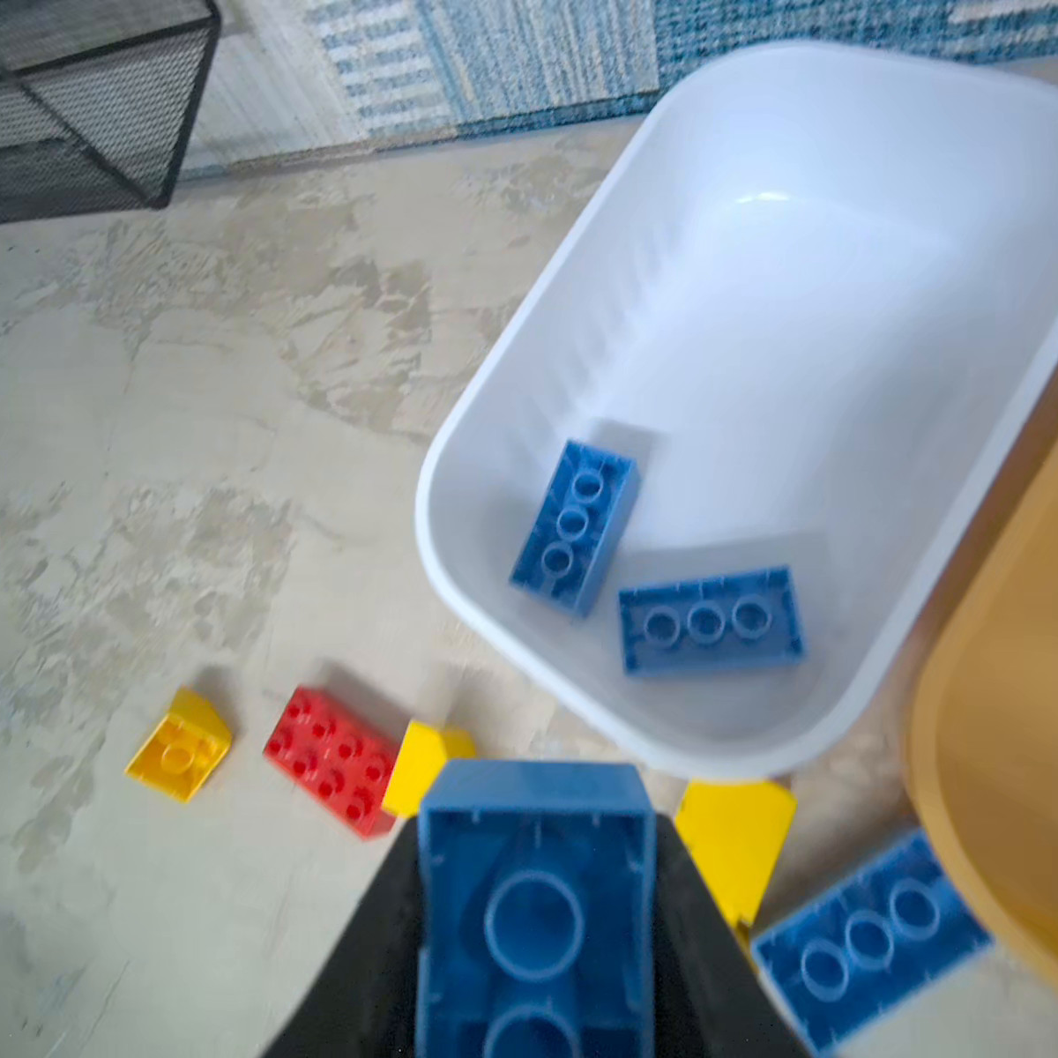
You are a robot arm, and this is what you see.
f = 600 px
Fingers open to 30 centimeters. Is the white container at (430, 495) too wide for them? Yes or no?
No
Is the blue lego at (536, 915) down or up from the white container at (430, 495), going by the image?
down
In camera depth, does carrying the blue lego at (536, 915) to the white container at (430, 495) take it farther from the lens or closer to the lens?
farther
